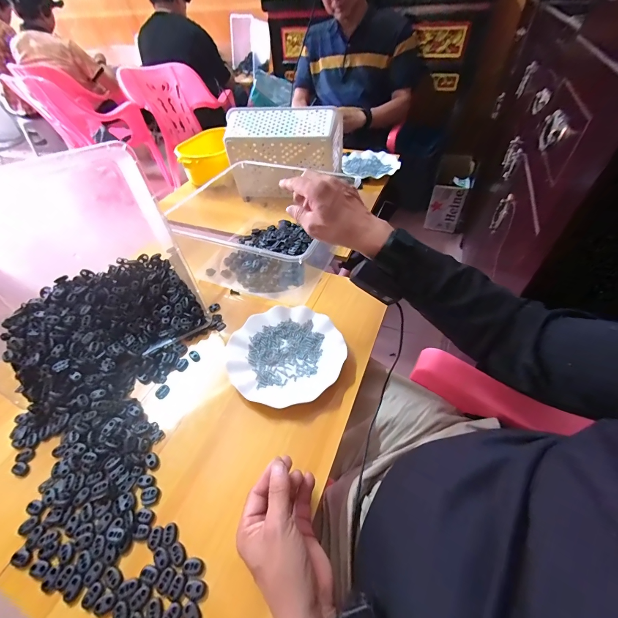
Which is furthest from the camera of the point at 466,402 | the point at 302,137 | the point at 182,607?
the point at 302,137

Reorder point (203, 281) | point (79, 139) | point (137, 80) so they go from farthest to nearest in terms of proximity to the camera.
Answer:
point (79, 139) > point (137, 80) > point (203, 281)

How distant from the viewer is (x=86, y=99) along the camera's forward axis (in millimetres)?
1910

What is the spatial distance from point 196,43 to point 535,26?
5.331 feet

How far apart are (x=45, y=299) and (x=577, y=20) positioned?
110.0 centimetres

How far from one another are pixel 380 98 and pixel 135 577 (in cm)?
168.1

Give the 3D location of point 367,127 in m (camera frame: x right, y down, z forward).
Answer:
(0.232, -0.725, 1.199)

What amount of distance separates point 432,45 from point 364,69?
13.07 inches

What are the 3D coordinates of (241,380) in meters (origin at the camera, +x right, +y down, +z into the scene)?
(-0.102, 0.108, 0.452)

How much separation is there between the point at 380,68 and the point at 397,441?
4.301ft

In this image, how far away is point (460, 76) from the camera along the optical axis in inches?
50.30

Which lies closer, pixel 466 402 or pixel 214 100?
pixel 466 402

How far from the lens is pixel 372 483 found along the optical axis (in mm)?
406

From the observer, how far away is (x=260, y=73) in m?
1.525

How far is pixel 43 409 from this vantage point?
1.456 feet

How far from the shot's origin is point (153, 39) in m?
1.633

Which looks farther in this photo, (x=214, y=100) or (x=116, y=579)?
(x=214, y=100)

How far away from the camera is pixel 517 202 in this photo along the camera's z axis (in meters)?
0.600

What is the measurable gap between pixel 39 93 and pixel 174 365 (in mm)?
1954

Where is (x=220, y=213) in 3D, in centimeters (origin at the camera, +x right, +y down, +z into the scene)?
(-24.7, -26.7, 83.9)

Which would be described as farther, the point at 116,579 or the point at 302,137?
the point at 302,137

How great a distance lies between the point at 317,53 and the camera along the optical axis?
4.107 feet

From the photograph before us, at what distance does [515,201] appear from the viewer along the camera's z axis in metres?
0.600
